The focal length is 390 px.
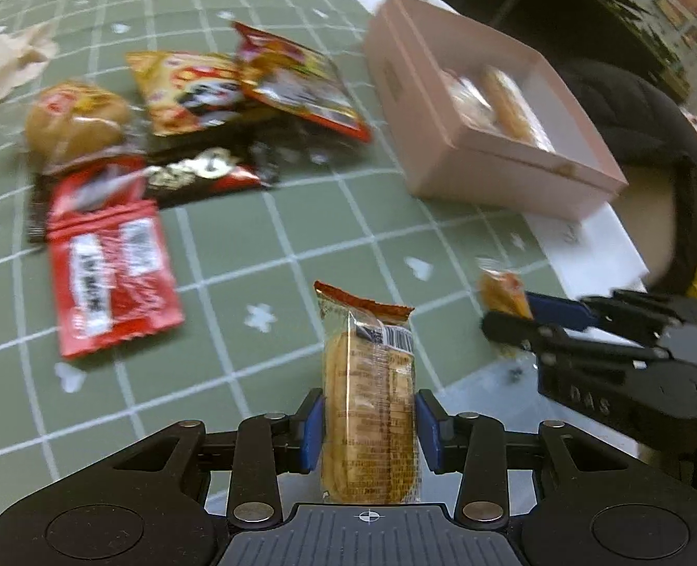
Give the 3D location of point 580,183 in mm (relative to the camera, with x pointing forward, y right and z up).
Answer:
(265, 184, 83)

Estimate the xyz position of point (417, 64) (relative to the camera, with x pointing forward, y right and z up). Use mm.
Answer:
(241, 47, 155)

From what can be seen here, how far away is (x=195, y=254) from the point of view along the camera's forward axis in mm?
188

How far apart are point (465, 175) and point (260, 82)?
14.3cm

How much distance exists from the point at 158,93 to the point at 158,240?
0.096 metres

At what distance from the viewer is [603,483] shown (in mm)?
58

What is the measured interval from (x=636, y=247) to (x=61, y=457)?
78.6 cm

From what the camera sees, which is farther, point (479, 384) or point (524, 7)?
point (524, 7)

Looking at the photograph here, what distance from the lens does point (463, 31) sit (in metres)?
0.317

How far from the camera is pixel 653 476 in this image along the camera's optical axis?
5.5 centimetres

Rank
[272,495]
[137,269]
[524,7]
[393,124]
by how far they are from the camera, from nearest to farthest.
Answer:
[272,495] < [137,269] < [393,124] < [524,7]

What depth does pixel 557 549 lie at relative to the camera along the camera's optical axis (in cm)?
4.4

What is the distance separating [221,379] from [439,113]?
19.5cm

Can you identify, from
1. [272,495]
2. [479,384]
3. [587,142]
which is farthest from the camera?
[587,142]

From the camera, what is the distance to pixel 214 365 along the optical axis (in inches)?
6.66

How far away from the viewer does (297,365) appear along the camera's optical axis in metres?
0.183

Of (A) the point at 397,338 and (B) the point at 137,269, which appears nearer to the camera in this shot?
(A) the point at 397,338

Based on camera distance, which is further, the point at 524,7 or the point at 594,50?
the point at 524,7

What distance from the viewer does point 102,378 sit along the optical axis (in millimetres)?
148

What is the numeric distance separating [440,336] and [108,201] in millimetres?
198

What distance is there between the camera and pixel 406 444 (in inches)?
5.13

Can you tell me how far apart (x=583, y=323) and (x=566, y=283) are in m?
0.086

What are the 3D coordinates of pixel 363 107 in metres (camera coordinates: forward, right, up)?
(0.282, 0.010, 0.137)
